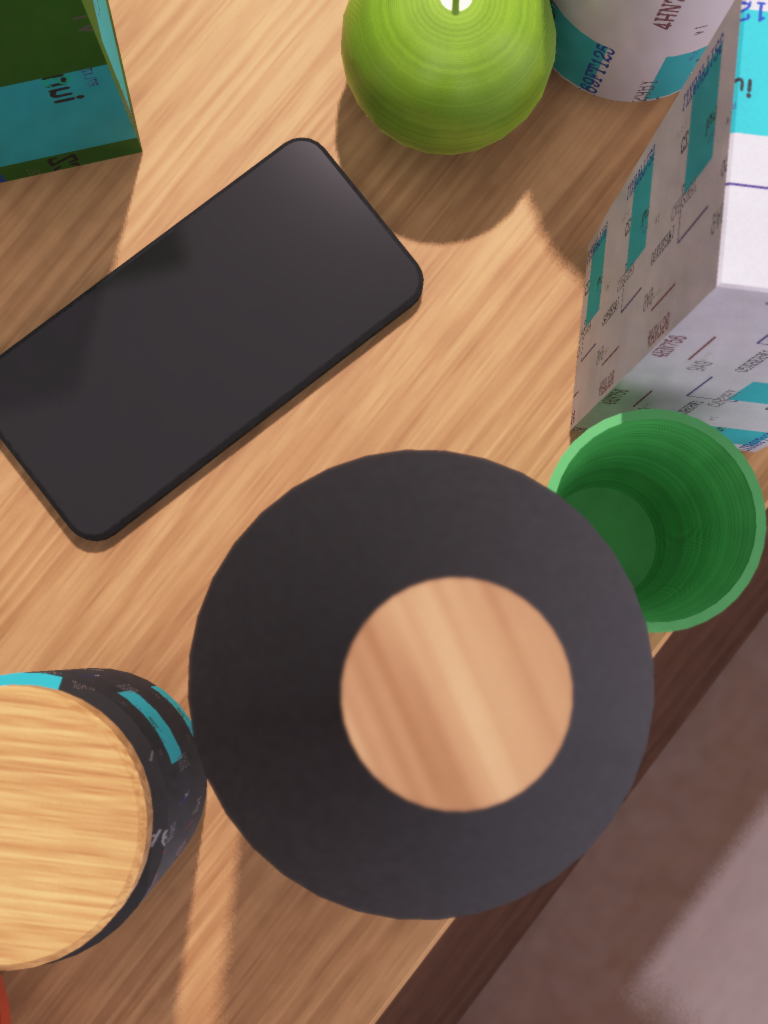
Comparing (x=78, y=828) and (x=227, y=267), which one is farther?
(x=227, y=267)

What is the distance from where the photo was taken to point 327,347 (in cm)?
48.6

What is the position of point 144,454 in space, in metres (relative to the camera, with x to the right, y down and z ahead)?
(-0.086, -0.021, 0.480)

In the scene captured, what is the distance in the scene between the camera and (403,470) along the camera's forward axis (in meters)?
0.245

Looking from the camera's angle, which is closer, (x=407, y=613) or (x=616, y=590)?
(x=407, y=613)

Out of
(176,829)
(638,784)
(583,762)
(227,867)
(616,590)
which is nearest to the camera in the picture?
(583,762)

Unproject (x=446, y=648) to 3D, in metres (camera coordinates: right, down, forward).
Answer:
(0.008, 0.018, 0.174)

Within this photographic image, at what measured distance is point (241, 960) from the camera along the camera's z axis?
0.470 m

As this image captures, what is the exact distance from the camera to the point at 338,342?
48.6 centimetres

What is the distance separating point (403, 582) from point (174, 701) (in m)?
0.284

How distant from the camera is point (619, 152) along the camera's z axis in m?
0.505

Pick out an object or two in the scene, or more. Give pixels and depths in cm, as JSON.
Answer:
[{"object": "cup", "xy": [669, 510], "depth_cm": 46.7}, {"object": "phone", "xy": [201, 338], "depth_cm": 48.5}]

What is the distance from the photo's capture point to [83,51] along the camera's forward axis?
1.354ft

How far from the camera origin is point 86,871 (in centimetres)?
34.5

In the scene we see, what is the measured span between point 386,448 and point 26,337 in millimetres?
136

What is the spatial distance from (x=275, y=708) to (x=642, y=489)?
0.282 m

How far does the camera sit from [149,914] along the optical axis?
0.471 meters

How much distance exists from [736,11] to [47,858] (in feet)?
0.880
